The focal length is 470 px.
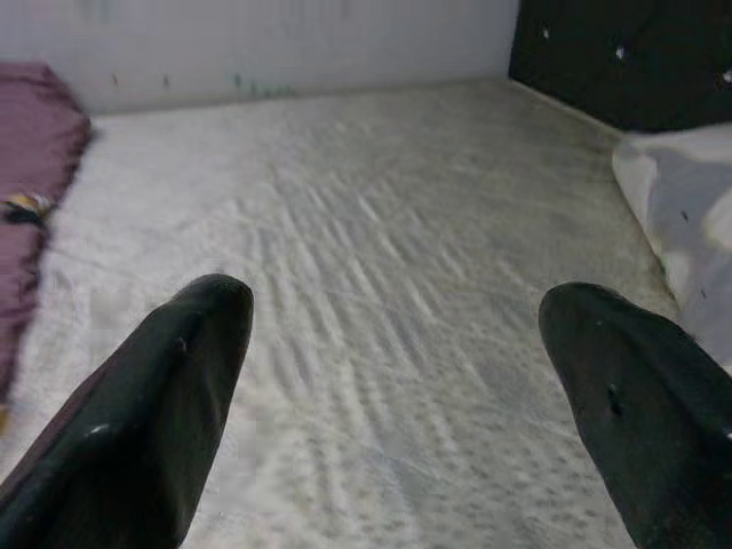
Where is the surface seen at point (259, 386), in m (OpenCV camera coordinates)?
(-0.116, 0.119, 0.499)

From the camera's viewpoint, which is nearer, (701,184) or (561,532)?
(561,532)

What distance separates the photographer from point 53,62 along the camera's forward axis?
1.06 metres

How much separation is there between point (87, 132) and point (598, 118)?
1.19 meters

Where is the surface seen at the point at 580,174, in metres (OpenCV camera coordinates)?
(0.425, -0.201, 0.921)

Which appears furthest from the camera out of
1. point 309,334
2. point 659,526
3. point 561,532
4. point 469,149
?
point 469,149

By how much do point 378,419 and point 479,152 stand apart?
2.312 ft

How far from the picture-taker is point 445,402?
0.48m

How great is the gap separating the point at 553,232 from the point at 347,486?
1.748 feet

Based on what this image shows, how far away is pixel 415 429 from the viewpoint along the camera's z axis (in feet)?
1.50

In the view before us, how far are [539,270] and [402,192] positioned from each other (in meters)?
0.29

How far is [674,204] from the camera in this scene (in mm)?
653

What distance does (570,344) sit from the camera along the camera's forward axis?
0.09m

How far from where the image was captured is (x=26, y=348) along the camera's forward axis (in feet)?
1.77

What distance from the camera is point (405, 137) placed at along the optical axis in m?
1.06

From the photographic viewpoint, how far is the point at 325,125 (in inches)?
43.48

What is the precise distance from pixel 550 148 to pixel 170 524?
43.04 inches

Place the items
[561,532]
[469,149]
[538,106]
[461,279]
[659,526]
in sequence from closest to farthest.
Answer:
[659,526]
[561,532]
[461,279]
[469,149]
[538,106]

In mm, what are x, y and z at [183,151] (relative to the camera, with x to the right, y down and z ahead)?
(-385, -259, 970)

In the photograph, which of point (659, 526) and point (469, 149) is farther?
point (469, 149)

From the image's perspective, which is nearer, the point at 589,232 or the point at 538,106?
the point at 589,232

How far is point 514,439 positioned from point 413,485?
0.11m

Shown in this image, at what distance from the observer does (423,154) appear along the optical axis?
978mm
